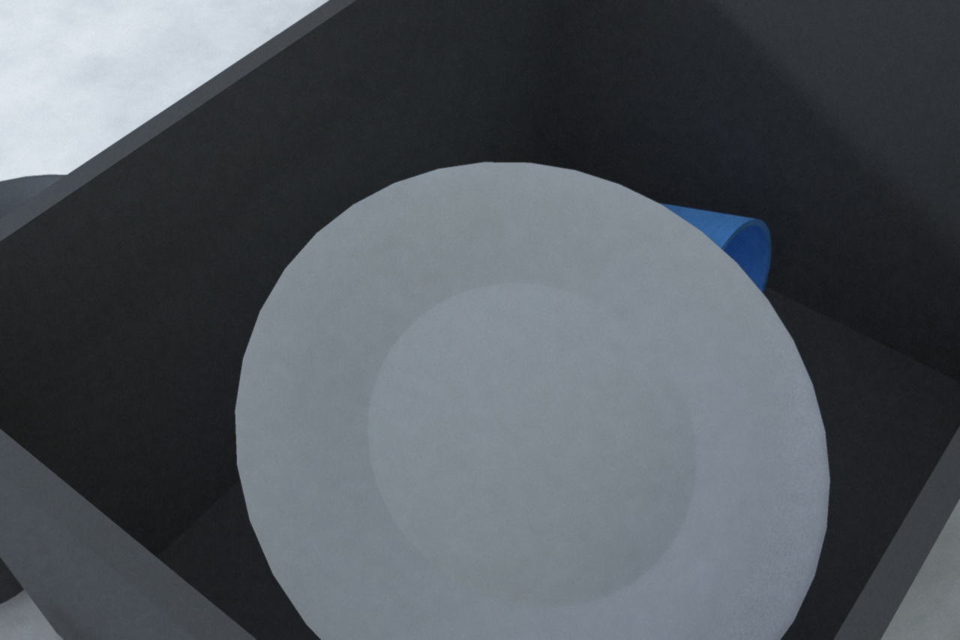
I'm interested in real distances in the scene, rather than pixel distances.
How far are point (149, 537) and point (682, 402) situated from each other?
258 mm

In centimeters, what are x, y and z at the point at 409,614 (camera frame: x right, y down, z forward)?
(-2.6, 11.0, 40.0)

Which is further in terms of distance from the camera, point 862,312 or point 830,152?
point 862,312

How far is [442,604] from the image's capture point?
0.408m

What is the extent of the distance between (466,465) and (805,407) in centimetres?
15.1

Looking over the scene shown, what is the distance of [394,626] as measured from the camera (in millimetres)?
394

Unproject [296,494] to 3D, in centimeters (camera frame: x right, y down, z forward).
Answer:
(-6.9, 6.6, 40.6)

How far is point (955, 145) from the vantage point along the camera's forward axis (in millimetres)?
495

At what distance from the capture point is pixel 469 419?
446 millimetres

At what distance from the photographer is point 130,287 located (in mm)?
419

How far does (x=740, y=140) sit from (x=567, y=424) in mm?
211

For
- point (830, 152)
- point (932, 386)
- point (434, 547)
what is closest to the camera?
point (434, 547)

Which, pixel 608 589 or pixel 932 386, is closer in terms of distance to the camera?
pixel 608 589

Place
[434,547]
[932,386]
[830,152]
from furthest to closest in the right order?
[932,386] > [830,152] > [434,547]

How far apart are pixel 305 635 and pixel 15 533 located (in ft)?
0.554

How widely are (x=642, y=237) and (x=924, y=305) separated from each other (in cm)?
18.0

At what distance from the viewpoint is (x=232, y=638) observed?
0.266 meters

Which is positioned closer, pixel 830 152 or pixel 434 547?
pixel 434 547

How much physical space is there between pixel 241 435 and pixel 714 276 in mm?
222

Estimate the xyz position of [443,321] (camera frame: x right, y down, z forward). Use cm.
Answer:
(-1.6, 0.1, 46.2)

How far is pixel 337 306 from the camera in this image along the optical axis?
1.458 ft

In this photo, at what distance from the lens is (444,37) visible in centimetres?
51.2

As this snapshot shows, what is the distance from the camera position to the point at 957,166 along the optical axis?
50.2cm
